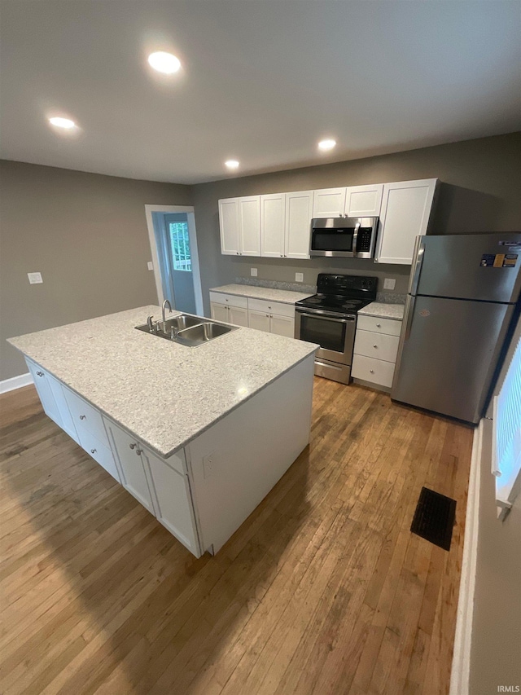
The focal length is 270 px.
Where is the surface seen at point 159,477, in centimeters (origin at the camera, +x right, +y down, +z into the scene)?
(-50, 65, 134)

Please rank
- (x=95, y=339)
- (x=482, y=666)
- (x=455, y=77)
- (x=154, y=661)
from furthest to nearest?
(x=95, y=339)
(x=455, y=77)
(x=154, y=661)
(x=482, y=666)

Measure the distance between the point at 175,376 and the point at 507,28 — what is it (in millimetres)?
2066

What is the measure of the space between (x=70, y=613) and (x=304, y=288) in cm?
359

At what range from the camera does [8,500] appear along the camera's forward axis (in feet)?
5.95

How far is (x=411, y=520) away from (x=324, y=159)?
340 cm

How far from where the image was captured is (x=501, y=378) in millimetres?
2137

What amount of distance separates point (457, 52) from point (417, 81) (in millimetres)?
254

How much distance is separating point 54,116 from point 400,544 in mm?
3419

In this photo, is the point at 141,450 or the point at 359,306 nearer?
the point at 141,450

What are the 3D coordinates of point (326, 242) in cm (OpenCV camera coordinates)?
(75, -120, 308)

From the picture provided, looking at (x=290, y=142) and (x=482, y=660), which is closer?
(x=482, y=660)

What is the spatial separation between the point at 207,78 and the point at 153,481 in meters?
2.11

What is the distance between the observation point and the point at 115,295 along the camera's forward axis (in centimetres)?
383

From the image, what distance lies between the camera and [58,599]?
1.32m

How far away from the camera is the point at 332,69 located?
132cm

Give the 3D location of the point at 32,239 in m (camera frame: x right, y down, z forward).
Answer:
(-2.53, -1.19, 2.99)

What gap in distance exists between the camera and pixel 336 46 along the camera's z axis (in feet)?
3.82

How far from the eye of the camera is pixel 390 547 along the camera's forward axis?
1.53 metres

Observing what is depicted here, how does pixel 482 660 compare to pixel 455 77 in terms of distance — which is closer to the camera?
pixel 482 660

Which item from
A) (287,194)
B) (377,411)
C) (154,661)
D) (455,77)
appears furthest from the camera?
(287,194)

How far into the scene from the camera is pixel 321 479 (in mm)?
1956

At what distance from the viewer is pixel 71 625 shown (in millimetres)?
1227
